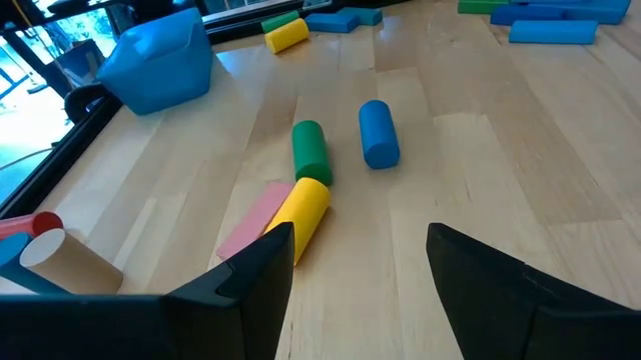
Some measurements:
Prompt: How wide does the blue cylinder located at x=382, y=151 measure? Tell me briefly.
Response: roughly 2.8 cm

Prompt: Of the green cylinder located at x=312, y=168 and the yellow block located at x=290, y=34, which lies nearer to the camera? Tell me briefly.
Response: Going with the green cylinder.

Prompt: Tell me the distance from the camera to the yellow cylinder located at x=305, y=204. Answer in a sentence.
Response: The camera is 23.4 cm from the yellow cylinder located at x=305, y=204.

